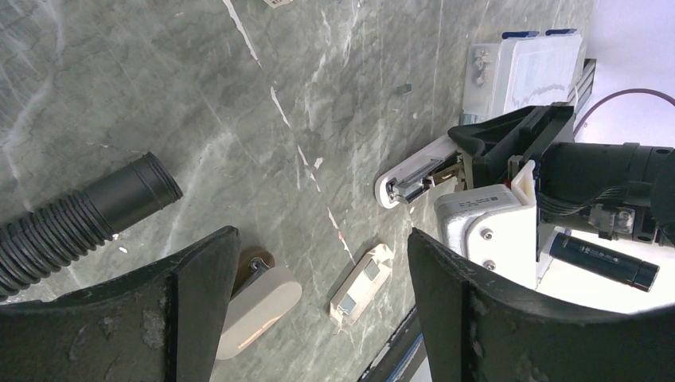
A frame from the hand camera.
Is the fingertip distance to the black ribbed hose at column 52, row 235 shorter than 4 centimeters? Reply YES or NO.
NO.
